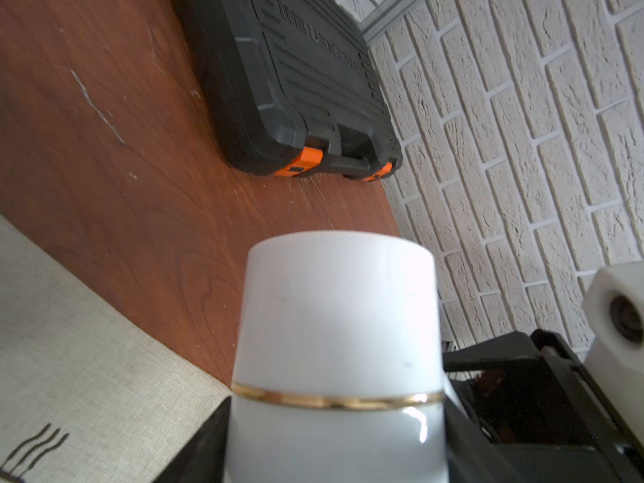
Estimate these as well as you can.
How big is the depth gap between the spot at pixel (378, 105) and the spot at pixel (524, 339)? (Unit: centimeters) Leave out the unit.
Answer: 32.5
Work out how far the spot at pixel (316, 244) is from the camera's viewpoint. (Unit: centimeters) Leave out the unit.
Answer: 7.2
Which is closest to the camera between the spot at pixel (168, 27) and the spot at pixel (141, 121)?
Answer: spot at pixel (141, 121)
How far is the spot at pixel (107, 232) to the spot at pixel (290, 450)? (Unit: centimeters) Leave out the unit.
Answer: 19.5
